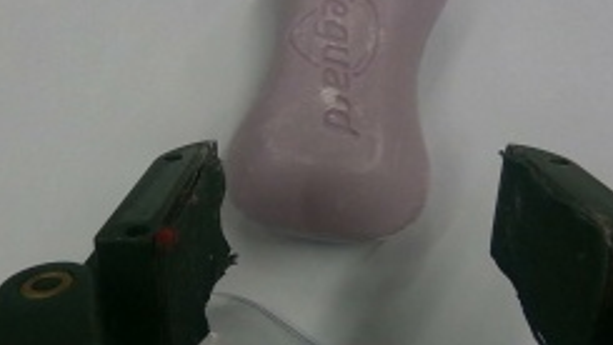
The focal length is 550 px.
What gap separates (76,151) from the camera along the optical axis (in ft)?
0.549

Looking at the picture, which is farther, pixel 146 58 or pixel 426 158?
pixel 146 58

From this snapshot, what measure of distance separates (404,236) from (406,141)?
0.030 metres

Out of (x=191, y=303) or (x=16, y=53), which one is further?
(x=16, y=53)

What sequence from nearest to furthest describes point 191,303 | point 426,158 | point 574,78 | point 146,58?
point 191,303 → point 426,158 → point 574,78 → point 146,58

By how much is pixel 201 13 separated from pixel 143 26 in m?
0.020

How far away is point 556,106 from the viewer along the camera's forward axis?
15.2 cm

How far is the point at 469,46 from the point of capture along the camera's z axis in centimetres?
16.1

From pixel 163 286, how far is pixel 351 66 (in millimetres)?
76

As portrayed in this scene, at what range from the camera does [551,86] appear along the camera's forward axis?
0.154 meters

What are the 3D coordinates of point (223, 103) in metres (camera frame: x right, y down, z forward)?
(-0.025, -0.021, 0.166)

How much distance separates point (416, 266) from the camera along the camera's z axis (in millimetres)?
143

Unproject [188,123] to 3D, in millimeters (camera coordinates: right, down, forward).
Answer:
(-36, -15, 166)

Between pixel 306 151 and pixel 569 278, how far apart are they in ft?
0.207

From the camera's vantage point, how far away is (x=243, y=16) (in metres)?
0.176

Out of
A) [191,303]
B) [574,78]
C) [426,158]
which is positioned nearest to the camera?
[191,303]

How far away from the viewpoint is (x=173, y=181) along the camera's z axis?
0.087 m

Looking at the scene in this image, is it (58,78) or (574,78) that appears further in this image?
(58,78)

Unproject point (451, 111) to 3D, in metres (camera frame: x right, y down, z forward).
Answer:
(0.042, -0.018, 0.155)

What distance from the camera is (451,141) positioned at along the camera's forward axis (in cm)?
15.3

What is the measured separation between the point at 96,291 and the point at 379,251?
0.290ft

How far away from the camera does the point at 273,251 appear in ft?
0.489

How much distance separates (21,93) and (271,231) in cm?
9.7
